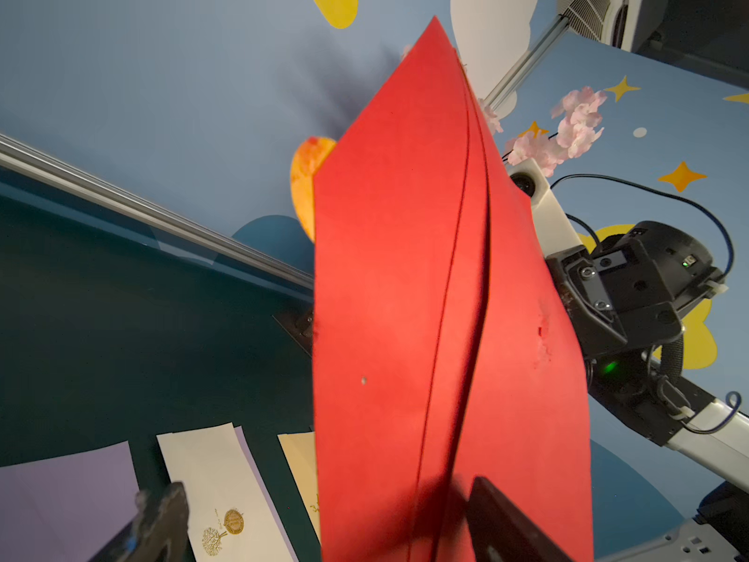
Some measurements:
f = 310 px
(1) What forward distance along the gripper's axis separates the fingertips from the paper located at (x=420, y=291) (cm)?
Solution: Around 2.2cm forward.
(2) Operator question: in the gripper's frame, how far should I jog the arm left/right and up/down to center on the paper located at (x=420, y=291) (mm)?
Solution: The gripper should go 27mm right and 50mm up.
